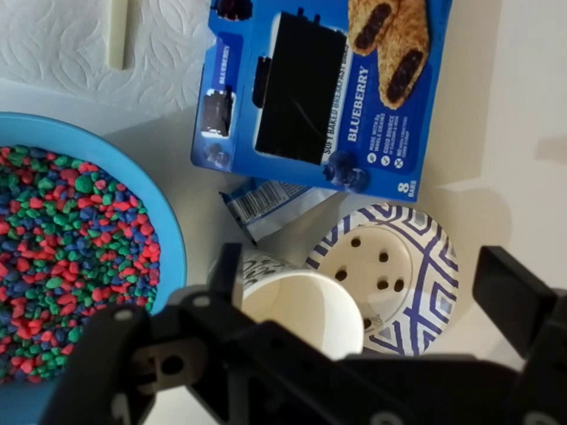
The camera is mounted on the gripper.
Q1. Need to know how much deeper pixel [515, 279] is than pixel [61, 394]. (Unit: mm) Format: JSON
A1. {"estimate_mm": 53}

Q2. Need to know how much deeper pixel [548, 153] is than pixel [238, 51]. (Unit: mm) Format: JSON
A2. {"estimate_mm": 166}

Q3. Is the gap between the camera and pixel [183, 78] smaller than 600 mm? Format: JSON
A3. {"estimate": true}

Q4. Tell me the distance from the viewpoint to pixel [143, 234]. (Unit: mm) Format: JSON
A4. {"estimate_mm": 271}

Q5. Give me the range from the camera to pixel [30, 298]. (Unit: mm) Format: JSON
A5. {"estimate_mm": 262}

